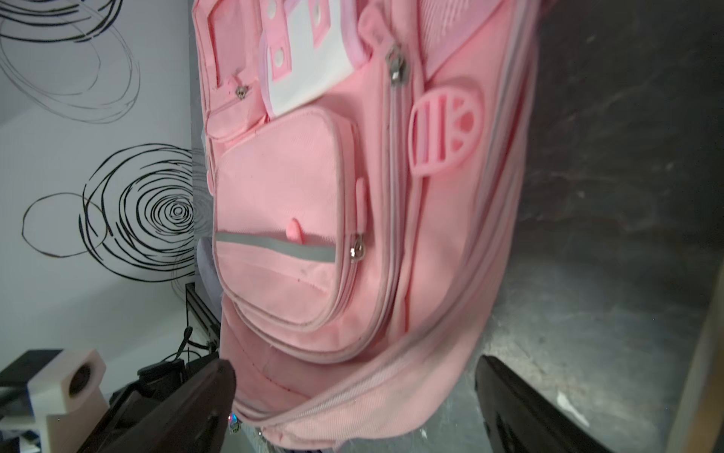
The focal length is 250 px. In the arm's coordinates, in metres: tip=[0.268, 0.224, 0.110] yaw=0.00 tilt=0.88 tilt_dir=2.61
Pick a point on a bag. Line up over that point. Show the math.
Bag: at (365, 175)
Where the gripper would land: (405, 335)
Offset right in the picture: about -0.032 m
Offset up in the picture: about 0.074 m
Picture right, in the arm's axes = (cos(yaw), sin(yaw)) = (cos(0.00), sin(0.00)) = (1.000, 0.000)
Picture up, in the arm's axes = (-sin(yaw), cos(yaw)) = (0.000, 1.000)
Move = offset right * picture right + offset up * picture up = -0.032 * (1.000, 0.000) + 0.074 * (0.000, 1.000) = (-0.032, 0.074) m
New position = tip + move = (0.268, 0.224) + (-0.032, 0.074) = (0.236, 0.298) m
Length of the move = sqrt((-0.032)^2 + 0.074^2) = 0.081 m
Already lined up (within 0.02 m)? 0.081 >= 0.02, so no
